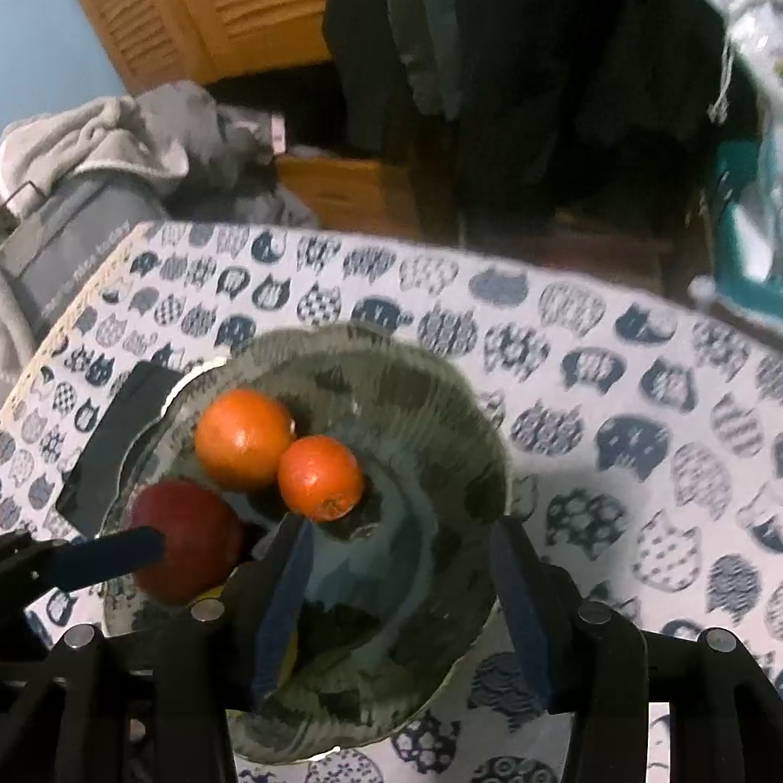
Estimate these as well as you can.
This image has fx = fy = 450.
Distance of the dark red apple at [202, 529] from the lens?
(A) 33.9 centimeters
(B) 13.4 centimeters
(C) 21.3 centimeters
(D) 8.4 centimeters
C
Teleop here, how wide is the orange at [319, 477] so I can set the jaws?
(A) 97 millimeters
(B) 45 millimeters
B
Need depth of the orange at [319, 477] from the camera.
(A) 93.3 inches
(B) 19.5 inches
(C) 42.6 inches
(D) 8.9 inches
D
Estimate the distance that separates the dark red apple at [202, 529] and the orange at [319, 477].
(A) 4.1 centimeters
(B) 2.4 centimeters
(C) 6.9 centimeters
C
